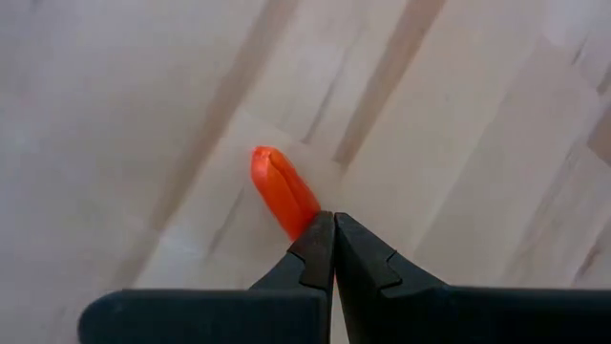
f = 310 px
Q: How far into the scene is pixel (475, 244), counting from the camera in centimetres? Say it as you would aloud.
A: Twelve centimetres.
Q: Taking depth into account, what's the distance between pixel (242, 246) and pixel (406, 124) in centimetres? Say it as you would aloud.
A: Seven centimetres.
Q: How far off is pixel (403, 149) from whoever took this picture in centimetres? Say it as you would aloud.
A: Eleven centimetres.
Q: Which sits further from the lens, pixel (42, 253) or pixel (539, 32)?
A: Pixel (539, 32).
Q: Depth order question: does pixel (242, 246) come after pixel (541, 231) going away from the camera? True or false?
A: False.
